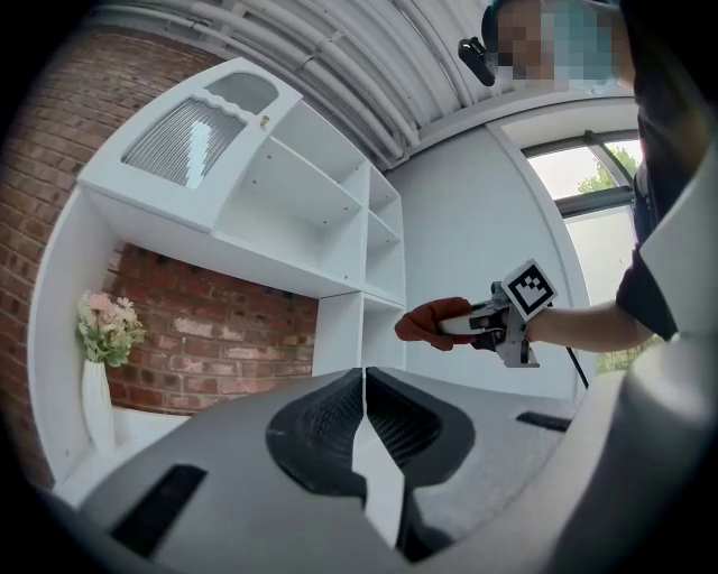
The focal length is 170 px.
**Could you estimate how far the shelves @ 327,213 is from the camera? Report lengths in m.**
0.649 meters or so.

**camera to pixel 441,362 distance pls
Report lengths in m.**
0.862 meters from the camera.

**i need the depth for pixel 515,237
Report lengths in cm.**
I'd say 74.8 centimeters.

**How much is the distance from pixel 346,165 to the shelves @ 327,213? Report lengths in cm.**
Roughly 31.7 centimeters.

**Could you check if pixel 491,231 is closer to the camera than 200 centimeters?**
Yes

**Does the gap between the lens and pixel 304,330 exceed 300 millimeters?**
Yes

